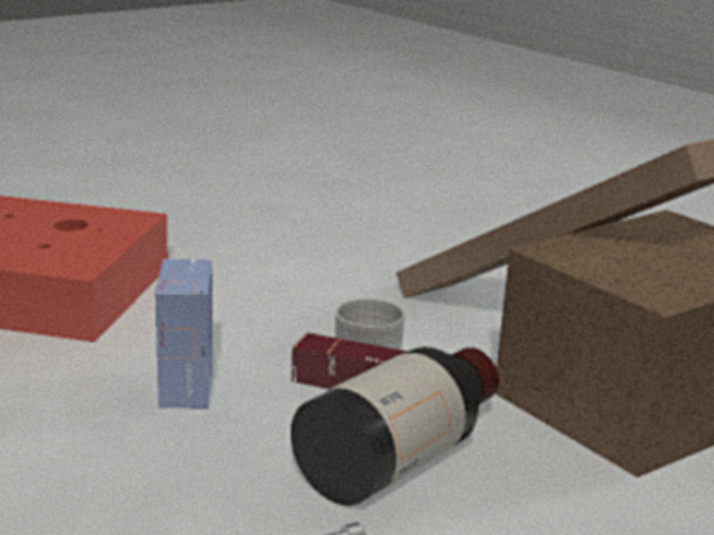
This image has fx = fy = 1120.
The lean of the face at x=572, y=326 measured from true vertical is 0 deg.
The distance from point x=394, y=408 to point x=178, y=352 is 5.2 inches.
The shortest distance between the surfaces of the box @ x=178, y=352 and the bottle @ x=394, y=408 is 3.1 inches.
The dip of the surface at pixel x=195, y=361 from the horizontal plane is 90 deg.
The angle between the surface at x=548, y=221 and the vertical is 0 deg.
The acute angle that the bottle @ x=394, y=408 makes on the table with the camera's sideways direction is 50 deg.
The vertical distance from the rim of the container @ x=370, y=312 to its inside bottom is 0.7 inches.
